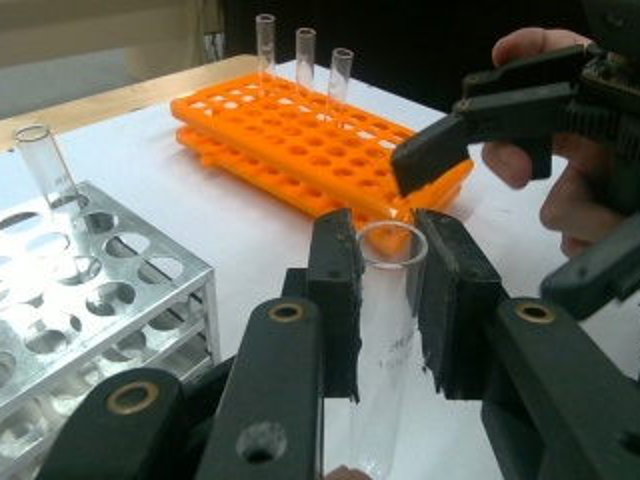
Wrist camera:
(1) Which of the spot at pixel (x=605, y=31) and the spot at pixel (x=481, y=201) is the camera farther from? Tell me briefly.
Solution: Farther: the spot at pixel (x=481, y=201)
(2) Depth check: which is nearer the camera, the spot at pixel (x=617, y=107) or the spot at pixel (x=315, y=185)? Answer in a sentence.
Solution: The spot at pixel (x=617, y=107) sits closer.
(3) Tell me the distance from the viewpoint to the spot at pixel (x=287, y=335). Answer in a sentence.
Solution: I'd estimate 2.7 in.
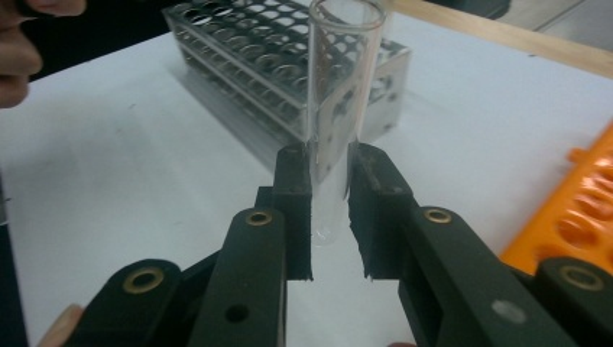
(4) Which of the spot at pixel (x=571, y=177) and the tube near (x=340, y=93) is the camera farther from? Tell me briefly.
Solution: Farther: the spot at pixel (x=571, y=177)
(5) Depth check: which is nearer the camera, the spot at pixel (x=470, y=18) or the spot at pixel (x=579, y=101)? Answer in a sentence.
Solution: The spot at pixel (x=579, y=101) sits closer.
(6) Tell me the distance from the viewpoint to the spot at pixel (x=119, y=164). Answer in a sentence.
Solution: I'd estimate 11.2 in.
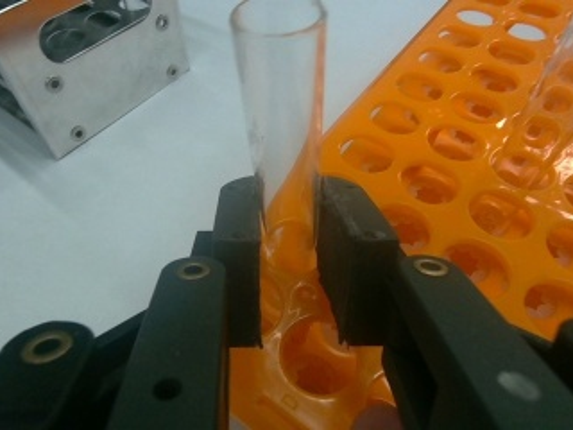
(7) Which of the spot at pixel (x=357, y=169) and the spot at pixel (x=289, y=267) is the camera farther from? Tell me briefly.
Solution: Farther: the spot at pixel (x=357, y=169)
(8) Depth check: which is nearer the camera, the spot at pixel (x=251, y=335) or the spot at pixel (x=4, y=264)? Answer in a sentence.
Solution: The spot at pixel (x=251, y=335) sits closer.
(9) Tell me the distance from the viewpoint to the spot at pixel (x=280, y=343). Answer in a sentence.
Solution: I'd estimate 3.7 in.
